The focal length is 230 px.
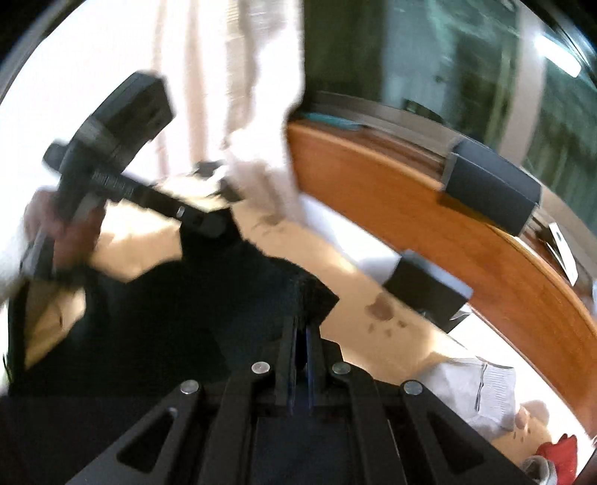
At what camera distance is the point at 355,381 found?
6.8cm

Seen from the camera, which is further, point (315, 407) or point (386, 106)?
point (386, 106)

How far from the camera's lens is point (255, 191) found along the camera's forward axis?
376mm

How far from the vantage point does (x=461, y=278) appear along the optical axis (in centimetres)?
23.0

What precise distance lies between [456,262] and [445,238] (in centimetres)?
3.2

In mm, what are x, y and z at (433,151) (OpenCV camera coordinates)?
(182, -155, 254)

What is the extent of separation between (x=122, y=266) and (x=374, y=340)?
349 millimetres

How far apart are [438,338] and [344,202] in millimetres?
226

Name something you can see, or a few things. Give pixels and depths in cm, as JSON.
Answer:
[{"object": "dark box", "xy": [489, 187], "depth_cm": 14.9}]

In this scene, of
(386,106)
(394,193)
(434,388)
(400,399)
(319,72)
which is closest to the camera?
(400,399)

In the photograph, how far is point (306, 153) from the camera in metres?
0.33

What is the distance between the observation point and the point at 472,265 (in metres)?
0.21

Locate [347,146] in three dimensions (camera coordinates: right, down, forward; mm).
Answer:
(58, -151, 267)

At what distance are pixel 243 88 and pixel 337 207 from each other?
260 mm

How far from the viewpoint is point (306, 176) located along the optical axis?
1.142 feet

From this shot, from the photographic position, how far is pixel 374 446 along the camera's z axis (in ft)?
0.14

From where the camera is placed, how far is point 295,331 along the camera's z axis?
0.10 metres

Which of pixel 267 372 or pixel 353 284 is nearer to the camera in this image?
pixel 267 372
